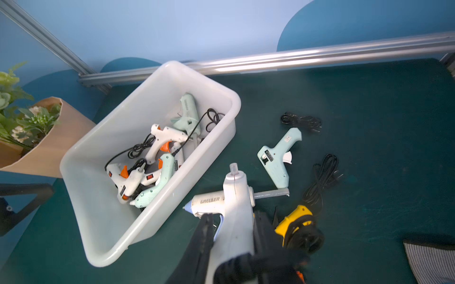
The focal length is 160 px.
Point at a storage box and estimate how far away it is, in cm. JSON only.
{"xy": [114, 225], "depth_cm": 33.1}
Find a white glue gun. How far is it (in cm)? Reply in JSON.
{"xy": [169, 134], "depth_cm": 45.8}
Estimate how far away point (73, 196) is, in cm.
33.7
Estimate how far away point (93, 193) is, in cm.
36.6
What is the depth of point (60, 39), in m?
0.563
